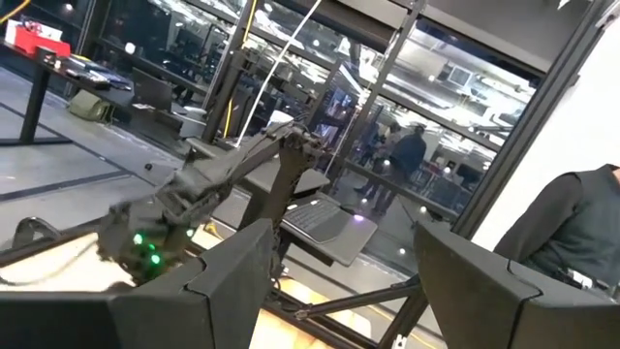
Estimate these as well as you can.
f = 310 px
**Question:** Which is nearer in depth, the surface at (56, 40) or the surface at (294, 330)?
**Answer:** The surface at (294, 330) is nearer.

**Question:** How far is it from the surface at (271, 24) over to the surface at (120, 59), in meters?
**Answer:** About 2.01 m.

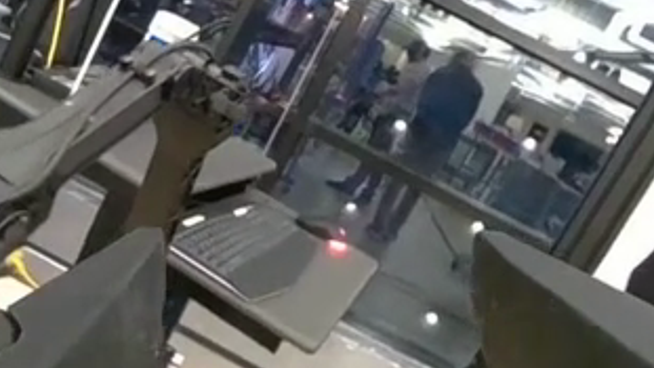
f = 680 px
**Question:** Which is nearer in depth, the surface at (348, 247) or the surface at (287, 284)?
**Answer:** The surface at (287, 284) is nearer.

**Question:** How far is it from the surface at (287, 284) over to the surface at (409, 314), in meters?
**Answer:** About 2.79 m.

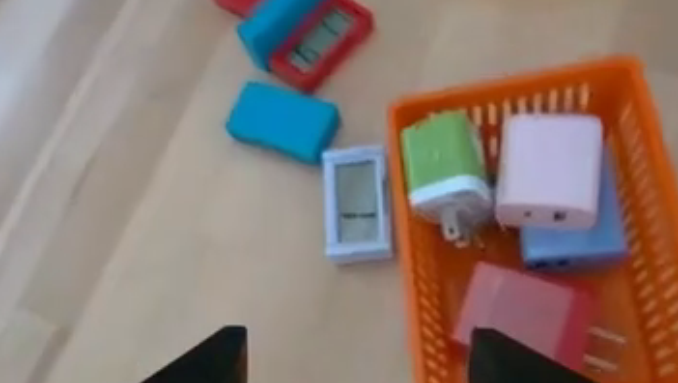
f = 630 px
**Question:** Which is nearer in depth, the surface at (259, 47) or the surface at (622, 221)?
**Answer:** The surface at (622, 221) is nearer.

**Question:** How far is it from the surface at (259, 47) over to the surface at (454, 213), in meters?
**Answer:** About 0.17 m.

